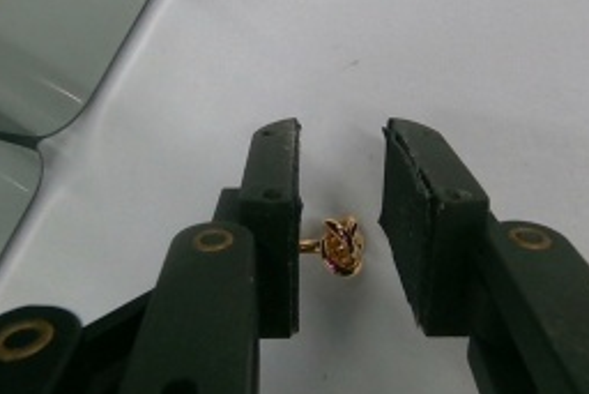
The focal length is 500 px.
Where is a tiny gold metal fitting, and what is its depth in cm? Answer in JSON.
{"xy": [341, 245], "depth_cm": 11.2}
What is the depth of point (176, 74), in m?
0.127
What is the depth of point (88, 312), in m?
0.121
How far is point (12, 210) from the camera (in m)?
0.126
